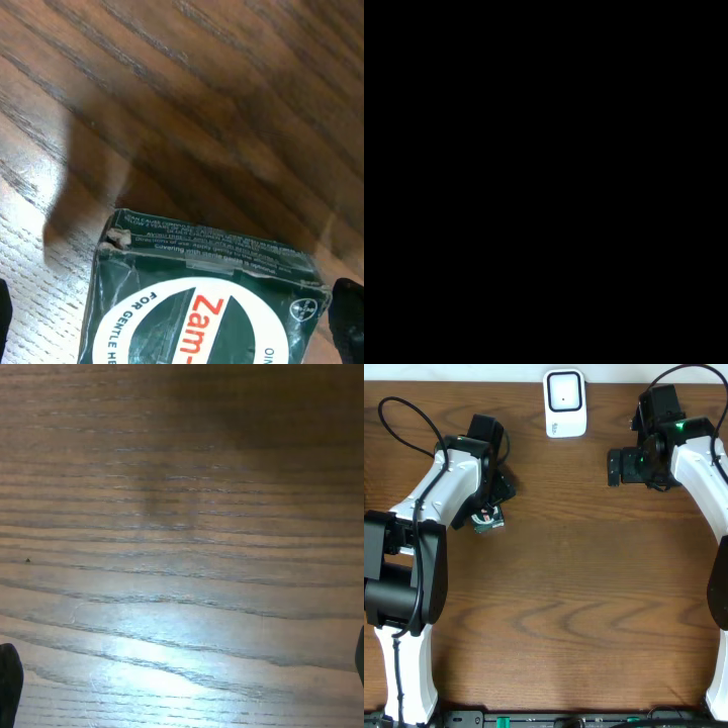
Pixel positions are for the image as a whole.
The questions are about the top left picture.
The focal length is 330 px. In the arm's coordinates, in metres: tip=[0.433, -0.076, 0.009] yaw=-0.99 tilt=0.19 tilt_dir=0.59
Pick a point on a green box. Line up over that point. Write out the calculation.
Green box: at (200, 298)
Spot straight below the gripper: (163, 298)
Gap right in the image ~ 0.009 m
Gap up in the image ~ 0.007 m
Image right, in the arm's axes = (cos(yaw), sin(yaw)) = (cos(-0.99), sin(-0.99)) = (0.549, -0.836)
Image up, in the arm's axes = (-sin(yaw), cos(yaw)) = (0.836, 0.549)
Move = gap right * image right + gap up * image up = 0.009 * (0.549, -0.836) + 0.007 * (0.836, 0.549) = (0.011, -0.004) m
New position = tip + move = (0.433, -0.076) + (0.011, -0.004) = (0.444, -0.080) m
Length of the move = sqrt(0.011**2 + (-0.004)**2) = 0.012 m
Lined up to begin with (within 0.02 m)? 0.012 < 0.02, so yes
